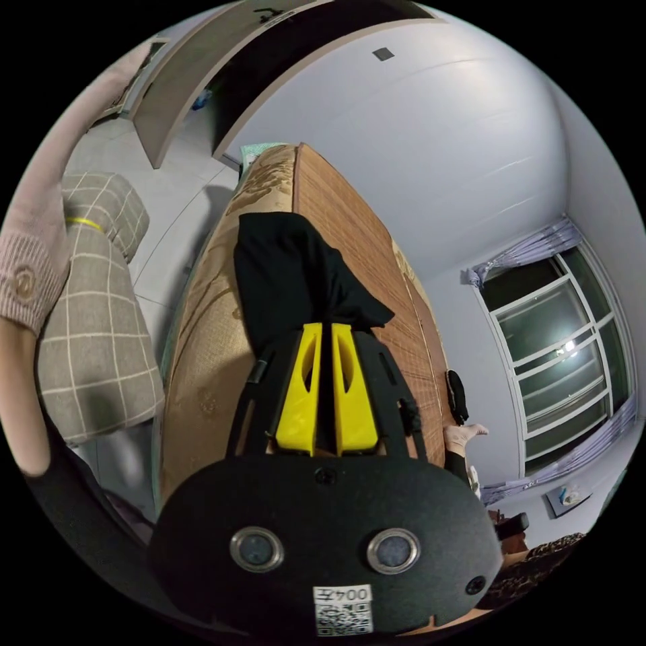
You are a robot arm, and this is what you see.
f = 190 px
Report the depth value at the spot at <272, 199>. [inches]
14.5 in.

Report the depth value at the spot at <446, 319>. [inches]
99.1 in.

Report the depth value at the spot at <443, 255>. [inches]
93.4 in.

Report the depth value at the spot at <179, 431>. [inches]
6.4 in.

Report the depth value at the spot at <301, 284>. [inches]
11.4 in.

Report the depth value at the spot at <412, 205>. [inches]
66.6 in.

